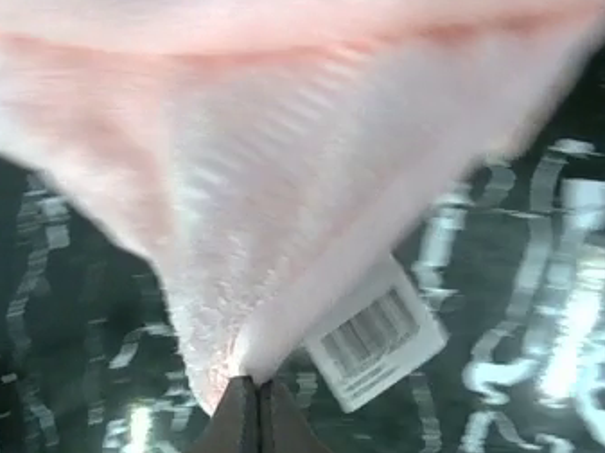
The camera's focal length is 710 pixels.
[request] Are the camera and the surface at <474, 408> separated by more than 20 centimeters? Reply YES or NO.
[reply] YES
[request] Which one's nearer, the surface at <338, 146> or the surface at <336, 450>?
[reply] That would be the surface at <338, 146>.
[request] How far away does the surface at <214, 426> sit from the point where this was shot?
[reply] The camera is 11.1 centimeters from the surface at <214, 426>.
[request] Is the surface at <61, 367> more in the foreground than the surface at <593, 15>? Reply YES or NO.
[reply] NO
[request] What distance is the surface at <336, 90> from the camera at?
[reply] About 24.2 centimeters.
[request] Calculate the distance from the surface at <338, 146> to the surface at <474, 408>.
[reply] About 12.5 centimeters.
